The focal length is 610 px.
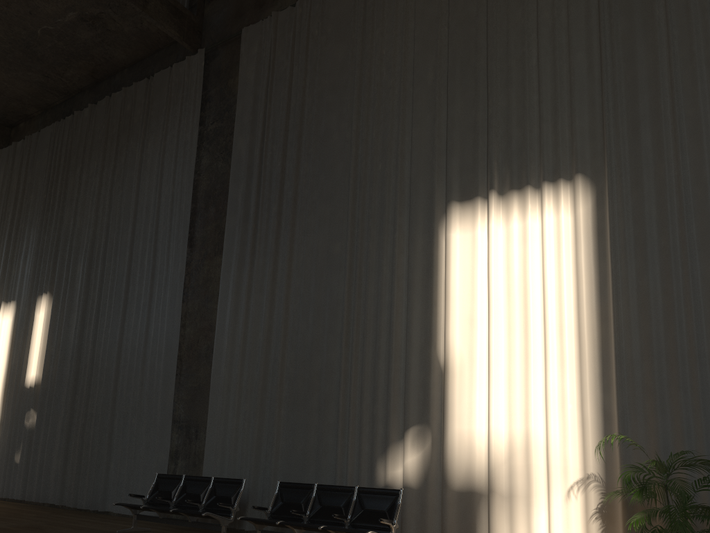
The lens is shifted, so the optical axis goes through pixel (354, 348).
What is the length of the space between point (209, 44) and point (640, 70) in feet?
27.1

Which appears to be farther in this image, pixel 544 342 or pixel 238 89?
pixel 238 89

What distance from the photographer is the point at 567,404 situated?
6604 millimetres

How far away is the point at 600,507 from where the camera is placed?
6267 millimetres

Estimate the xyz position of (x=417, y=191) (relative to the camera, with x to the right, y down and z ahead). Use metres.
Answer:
(0.83, -2.12, 8.20)

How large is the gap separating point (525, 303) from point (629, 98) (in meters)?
2.54

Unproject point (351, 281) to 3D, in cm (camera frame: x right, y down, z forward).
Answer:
(-4, -95, 860)

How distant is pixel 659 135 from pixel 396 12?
4.46 m

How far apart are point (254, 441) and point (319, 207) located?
143 inches

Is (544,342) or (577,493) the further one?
(544,342)

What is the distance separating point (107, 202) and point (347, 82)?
598 cm

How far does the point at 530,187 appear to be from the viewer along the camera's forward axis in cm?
730

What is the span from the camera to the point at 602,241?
266 inches

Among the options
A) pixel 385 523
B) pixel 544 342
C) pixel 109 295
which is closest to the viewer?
pixel 385 523

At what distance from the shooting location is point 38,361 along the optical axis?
1281cm

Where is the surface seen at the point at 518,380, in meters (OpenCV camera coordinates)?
(1.87, 0.36, 6.98)

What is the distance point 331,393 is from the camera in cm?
844

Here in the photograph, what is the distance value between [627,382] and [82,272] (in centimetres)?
1063

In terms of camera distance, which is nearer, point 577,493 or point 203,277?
point 577,493

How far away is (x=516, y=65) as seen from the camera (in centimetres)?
770

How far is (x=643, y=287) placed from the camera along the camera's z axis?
6.38 m

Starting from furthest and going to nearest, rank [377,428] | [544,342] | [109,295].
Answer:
[109,295] > [377,428] > [544,342]

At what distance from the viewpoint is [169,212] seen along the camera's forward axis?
11205mm
